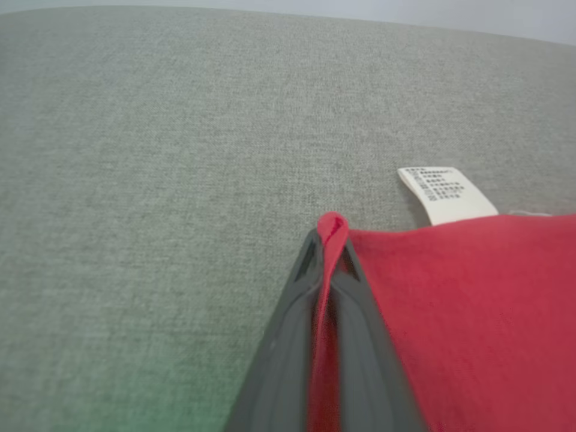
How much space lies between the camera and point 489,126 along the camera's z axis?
0.146m

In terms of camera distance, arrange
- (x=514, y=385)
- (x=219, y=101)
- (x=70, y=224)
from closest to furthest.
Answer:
1. (x=514, y=385)
2. (x=70, y=224)
3. (x=219, y=101)

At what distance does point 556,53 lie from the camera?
21.6cm

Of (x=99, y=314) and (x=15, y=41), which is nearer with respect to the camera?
(x=99, y=314)

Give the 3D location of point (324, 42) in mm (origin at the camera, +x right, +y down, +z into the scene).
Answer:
(25, -120, 203)

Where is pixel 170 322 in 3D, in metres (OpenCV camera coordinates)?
(-0.036, 0.033, 0.092)

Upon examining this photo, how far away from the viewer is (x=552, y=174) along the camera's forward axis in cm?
12.5

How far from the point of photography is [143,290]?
9.8 centimetres

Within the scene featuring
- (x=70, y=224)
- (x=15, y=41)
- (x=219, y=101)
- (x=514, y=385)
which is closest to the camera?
(x=514, y=385)

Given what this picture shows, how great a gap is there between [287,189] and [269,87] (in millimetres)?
75

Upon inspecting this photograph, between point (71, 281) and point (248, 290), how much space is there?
0.058 metres

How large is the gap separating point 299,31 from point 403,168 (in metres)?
0.150

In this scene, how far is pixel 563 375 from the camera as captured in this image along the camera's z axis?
77 mm

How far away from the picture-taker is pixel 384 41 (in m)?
0.210

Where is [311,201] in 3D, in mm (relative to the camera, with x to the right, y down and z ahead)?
(10, -6, 117)

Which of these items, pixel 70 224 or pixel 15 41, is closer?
pixel 70 224

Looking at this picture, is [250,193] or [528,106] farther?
[528,106]

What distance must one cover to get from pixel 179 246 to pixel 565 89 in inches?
10.05

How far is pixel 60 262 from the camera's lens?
0.344 ft

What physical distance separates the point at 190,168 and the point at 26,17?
0.224 metres

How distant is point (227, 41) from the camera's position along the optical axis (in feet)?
0.659

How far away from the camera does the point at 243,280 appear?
3.90 inches
